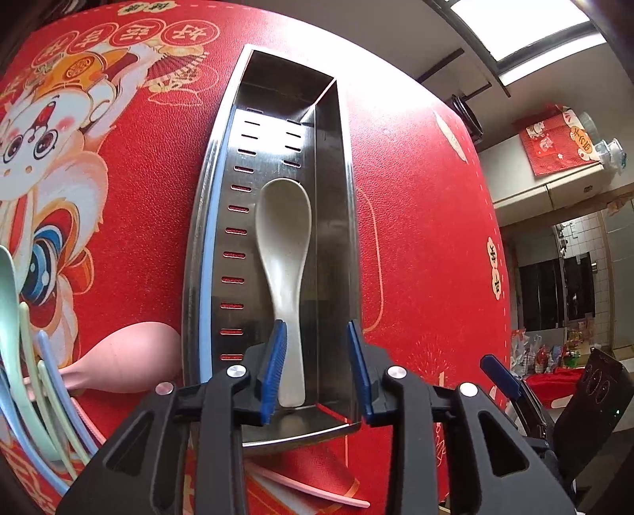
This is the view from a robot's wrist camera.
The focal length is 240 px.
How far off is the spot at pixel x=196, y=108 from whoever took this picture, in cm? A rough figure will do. It's 15 centimeters away.
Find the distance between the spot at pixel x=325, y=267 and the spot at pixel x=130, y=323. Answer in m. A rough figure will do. They're about 0.13 meters apart.
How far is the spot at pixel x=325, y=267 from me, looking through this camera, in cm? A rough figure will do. 16 centimeters.
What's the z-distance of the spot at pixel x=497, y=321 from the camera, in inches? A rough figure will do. About 13 inches from the camera.
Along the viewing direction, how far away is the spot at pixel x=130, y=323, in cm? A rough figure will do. Its depth is about 11 centimeters.
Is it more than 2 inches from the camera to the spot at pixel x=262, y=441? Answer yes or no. Yes
